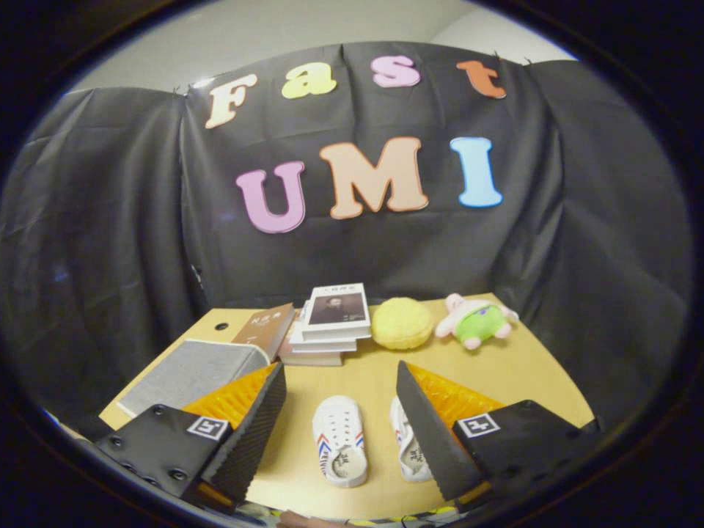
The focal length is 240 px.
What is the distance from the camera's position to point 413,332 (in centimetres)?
54.1

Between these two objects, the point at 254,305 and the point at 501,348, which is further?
the point at 254,305

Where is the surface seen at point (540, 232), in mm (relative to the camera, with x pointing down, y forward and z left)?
(-163, 771, -784)

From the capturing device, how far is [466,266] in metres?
0.852

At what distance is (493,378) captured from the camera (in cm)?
39.5

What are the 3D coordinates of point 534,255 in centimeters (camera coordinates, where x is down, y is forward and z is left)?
(-5.0, 79.2, -75.7)

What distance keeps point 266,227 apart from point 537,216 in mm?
1103

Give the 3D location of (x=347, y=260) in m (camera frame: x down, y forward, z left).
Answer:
(-0.015, 0.907, 0.018)

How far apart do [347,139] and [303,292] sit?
2.309ft

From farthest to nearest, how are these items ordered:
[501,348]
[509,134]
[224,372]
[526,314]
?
[526,314]
[509,134]
[501,348]
[224,372]

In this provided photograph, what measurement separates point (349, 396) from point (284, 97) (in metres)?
1.157

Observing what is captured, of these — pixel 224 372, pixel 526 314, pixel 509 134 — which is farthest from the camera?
pixel 526 314

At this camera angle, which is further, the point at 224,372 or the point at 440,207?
the point at 440,207

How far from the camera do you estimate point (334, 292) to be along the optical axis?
0.764 meters

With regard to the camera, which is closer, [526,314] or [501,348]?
[501,348]

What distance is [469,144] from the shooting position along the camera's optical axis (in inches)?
27.97

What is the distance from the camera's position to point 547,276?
794 mm

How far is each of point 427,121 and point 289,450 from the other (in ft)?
3.677

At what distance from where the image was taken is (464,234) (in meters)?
0.821

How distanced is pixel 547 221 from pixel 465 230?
0.414 metres

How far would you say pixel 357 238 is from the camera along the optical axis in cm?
87.8

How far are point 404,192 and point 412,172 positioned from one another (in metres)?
0.089

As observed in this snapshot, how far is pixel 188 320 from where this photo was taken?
0.907 metres
